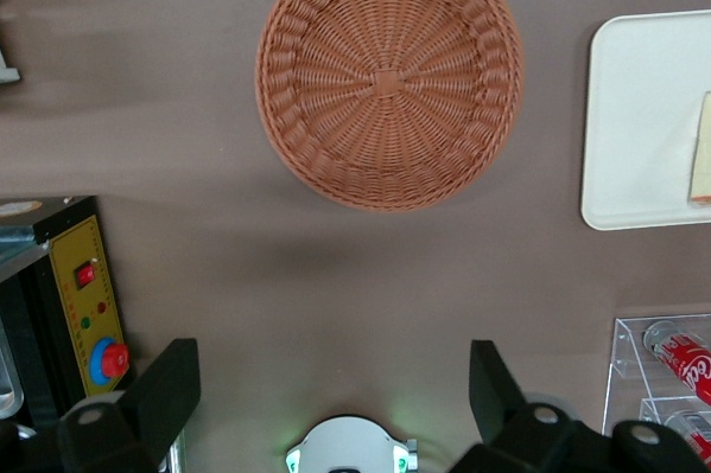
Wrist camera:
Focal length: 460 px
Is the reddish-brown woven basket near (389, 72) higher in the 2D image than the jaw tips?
yes

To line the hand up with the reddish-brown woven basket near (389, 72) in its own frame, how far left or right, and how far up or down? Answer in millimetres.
35 millimetres to the right, 136 millimetres up

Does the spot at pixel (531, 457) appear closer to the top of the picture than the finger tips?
no

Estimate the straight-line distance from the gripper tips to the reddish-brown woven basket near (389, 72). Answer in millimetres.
approx 427 millimetres

